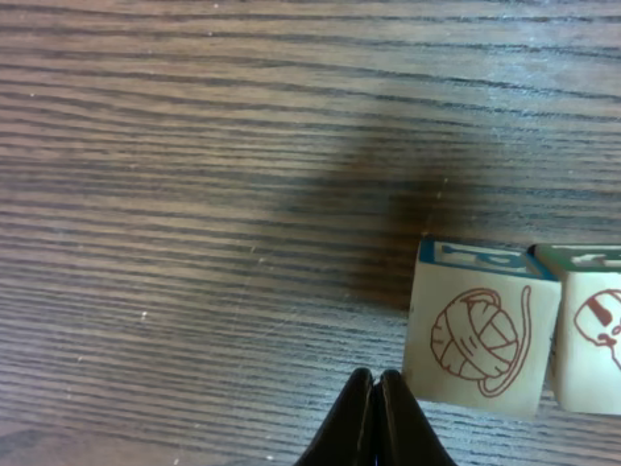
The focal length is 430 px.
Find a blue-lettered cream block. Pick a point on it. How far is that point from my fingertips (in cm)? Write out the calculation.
Where the fingertips would meet: at (373, 393), depth ≈ 9.5 cm
Blue-lettered cream block: at (485, 299), depth ≈ 8.6 cm
Forward = object depth - fingertip depth = 8.6 - 9.5 = -0.9 cm
Right of the fingertips ≈ 2.3 cm
Down from the fingertips ≈ -2.2 cm
Straight-line distance = sqrt(forward^2 + right^2 + down^2) = sqrt((-0.9)^2 + 2.3^2 + (-2.2)^2) = 3.3 cm
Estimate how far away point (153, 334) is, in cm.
13.2
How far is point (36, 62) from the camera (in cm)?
12.3
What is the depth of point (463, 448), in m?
0.125
